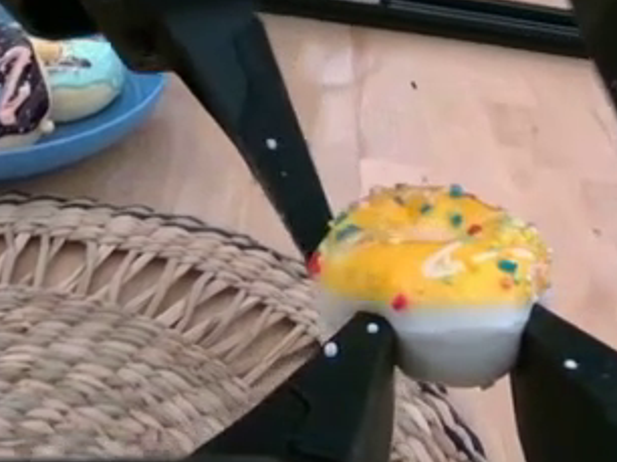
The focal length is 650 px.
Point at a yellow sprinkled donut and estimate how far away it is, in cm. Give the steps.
Position in the image: (428, 259)
Endpoints: (331, 224), (523, 328)
Size in the image = sqrt((523 - 331)^2 + (328 - 224)^2) = 218 px
Real size ≈ 3.5 cm
Depth = focal length * real size / size in the image = 650 * 3.5 / 218 = 10.4 cm
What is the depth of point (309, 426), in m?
0.06
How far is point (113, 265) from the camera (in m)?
0.27
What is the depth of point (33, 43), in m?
0.32
